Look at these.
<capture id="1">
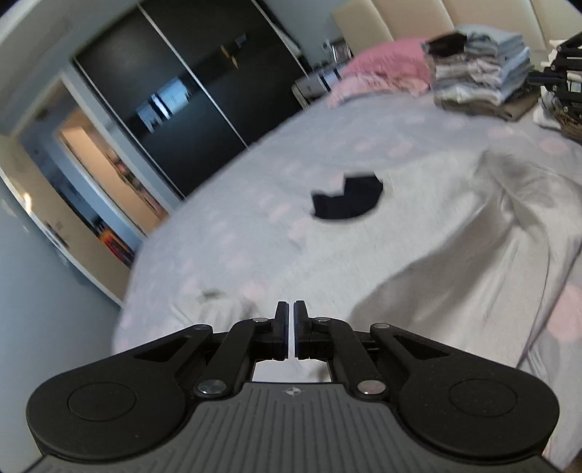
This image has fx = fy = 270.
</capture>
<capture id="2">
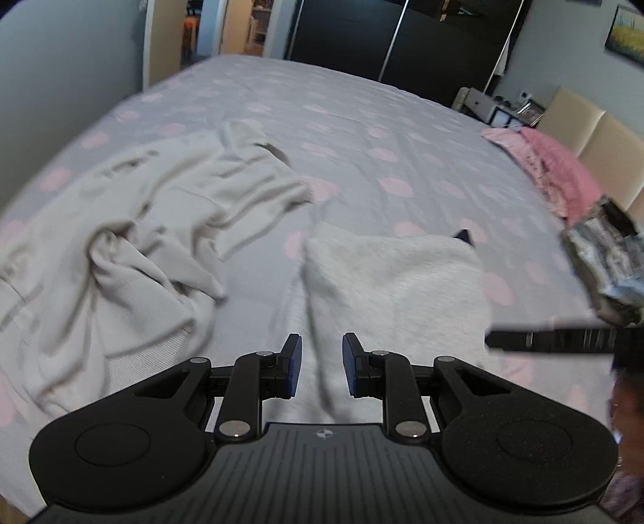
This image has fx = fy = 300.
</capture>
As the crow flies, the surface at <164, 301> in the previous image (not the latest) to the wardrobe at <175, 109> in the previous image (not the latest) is 195 centimetres.
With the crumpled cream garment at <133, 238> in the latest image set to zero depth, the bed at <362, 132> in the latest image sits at 50 centimetres.
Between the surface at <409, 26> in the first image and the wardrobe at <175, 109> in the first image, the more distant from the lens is the wardrobe at <175, 109> in the first image.
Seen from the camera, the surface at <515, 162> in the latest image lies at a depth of 109 centimetres.
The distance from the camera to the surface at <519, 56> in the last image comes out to 160 centimetres.
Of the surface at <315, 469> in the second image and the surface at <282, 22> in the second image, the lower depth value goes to the surface at <315, 469> in the second image.
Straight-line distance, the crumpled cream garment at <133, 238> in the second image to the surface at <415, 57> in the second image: 247 centimetres.
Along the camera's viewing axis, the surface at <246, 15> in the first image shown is 182 centimetres out.
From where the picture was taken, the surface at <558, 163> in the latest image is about 91 centimetres away.
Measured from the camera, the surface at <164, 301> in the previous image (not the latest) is 75 centimetres away.
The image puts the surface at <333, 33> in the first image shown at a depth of 165 centimetres.
